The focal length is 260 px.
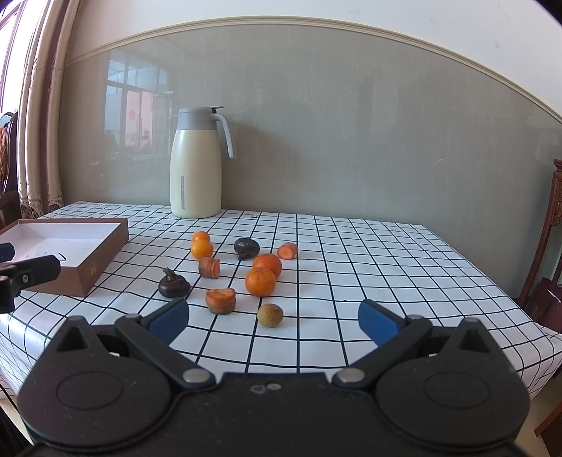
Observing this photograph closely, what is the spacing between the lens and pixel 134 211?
654 millimetres

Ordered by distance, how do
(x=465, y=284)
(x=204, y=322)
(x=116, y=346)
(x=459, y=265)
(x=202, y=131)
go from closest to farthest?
(x=116, y=346)
(x=204, y=322)
(x=465, y=284)
(x=459, y=265)
(x=202, y=131)

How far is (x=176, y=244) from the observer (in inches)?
18.81

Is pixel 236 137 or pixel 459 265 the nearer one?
pixel 459 265

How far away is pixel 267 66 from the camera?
59.5 centimetres

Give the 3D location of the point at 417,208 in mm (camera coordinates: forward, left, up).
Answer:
(690, -418, 88)

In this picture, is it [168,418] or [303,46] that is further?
[303,46]

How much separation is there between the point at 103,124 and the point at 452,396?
96.3 cm

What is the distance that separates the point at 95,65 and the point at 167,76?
337 mm

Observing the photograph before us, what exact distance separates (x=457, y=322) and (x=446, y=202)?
0.534 meters

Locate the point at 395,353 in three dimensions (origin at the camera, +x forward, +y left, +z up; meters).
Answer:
(0.065, -0.035, -0.033)

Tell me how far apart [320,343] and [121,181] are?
30.57 inches

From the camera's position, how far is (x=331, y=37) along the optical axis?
1.804 feet

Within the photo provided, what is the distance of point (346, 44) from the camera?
55.3 cm

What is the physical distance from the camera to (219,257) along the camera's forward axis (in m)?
0.438

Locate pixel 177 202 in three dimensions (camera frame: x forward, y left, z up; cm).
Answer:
(60.3, 23.6, 8.9)

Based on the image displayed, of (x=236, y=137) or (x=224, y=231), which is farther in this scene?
(x=236, y=137)

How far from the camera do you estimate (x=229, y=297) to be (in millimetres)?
295

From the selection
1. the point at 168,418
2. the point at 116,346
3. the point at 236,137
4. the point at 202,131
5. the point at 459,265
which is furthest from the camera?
the point at 236,137

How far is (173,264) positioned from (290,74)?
55.8cm

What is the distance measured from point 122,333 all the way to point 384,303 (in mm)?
328

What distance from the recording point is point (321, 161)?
26.45 inches

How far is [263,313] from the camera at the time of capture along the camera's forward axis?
0.902 feet
